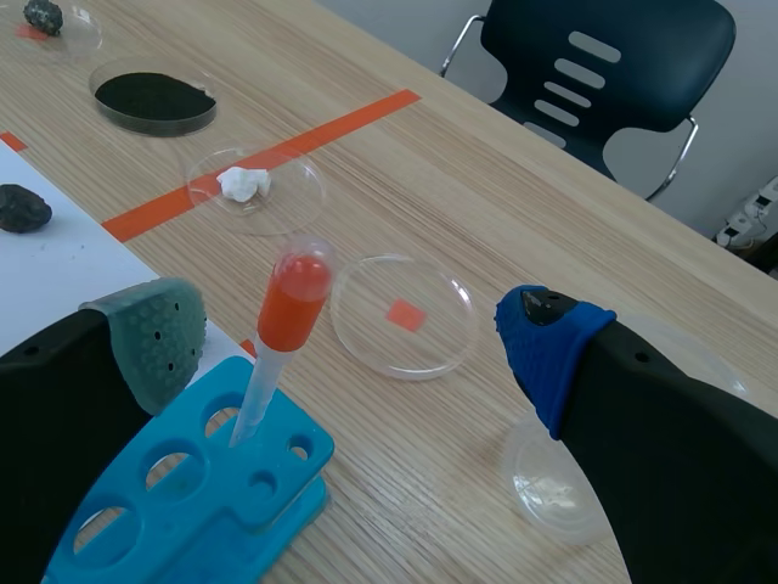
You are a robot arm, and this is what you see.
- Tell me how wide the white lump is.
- 1.2 in
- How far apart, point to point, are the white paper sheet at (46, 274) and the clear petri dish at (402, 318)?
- 7.7 in
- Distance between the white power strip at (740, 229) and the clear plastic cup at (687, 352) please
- 58.4 in
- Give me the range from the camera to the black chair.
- 38.6 in
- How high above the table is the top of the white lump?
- 0.6 in
